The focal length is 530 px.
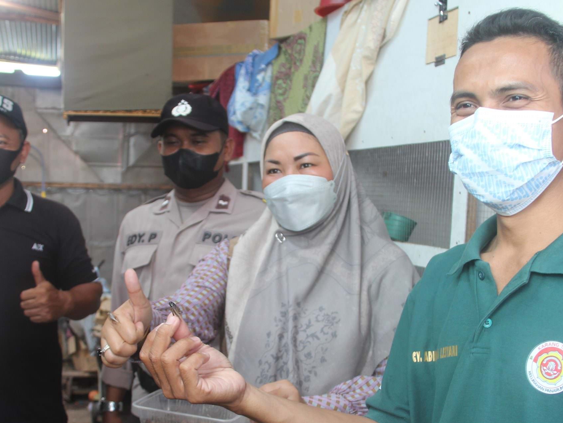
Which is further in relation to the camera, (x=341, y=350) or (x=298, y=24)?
(x=298, y=24)

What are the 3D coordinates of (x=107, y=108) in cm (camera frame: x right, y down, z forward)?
(-149, -89, 453)

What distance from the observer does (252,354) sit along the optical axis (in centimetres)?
157

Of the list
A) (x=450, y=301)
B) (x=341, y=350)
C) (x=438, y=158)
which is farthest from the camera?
(x=438, y=158)

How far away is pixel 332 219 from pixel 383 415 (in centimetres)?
67

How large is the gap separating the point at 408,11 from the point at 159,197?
1.45 m

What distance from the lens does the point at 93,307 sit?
2297 mm

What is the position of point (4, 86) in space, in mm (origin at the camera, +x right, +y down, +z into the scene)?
(-3584, -1611, 6771)

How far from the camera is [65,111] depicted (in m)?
4.52

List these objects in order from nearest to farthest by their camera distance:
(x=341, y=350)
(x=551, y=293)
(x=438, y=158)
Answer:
(x=551, y=293)
(x=341, y=350)
(x=438, y=158)

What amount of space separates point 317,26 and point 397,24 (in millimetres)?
806

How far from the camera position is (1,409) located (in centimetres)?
200

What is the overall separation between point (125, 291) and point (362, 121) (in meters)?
1.40

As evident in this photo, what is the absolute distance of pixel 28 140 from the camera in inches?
273

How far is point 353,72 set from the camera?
8.53 ft

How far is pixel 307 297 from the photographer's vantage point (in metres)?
1.60

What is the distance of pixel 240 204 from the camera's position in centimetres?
245

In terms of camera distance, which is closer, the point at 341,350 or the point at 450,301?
the point at 450,301

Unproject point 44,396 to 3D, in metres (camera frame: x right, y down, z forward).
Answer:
(-0.96, 0.75, 2.12)

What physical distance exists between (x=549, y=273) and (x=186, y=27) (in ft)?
14.6

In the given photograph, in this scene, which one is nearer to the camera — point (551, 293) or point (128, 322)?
point (551, 293)

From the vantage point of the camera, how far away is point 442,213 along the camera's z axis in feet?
7.00

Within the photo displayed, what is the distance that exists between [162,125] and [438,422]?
1771 mm
